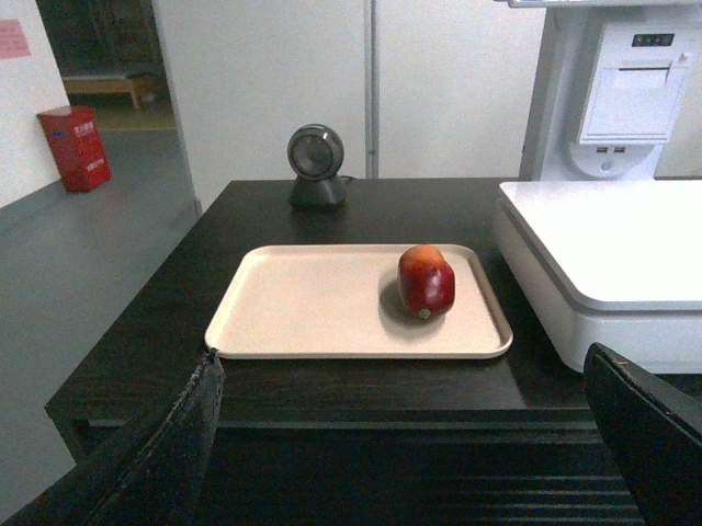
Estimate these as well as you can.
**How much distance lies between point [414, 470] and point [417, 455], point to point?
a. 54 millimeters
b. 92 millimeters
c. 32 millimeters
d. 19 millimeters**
d

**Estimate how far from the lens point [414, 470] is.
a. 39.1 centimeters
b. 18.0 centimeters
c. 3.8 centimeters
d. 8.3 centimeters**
a

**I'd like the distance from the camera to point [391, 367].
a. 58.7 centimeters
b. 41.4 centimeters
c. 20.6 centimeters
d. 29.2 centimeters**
b

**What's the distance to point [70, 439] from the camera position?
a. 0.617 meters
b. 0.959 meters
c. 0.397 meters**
c

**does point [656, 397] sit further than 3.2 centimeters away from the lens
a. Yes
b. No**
a

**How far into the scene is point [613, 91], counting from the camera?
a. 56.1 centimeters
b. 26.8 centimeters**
a

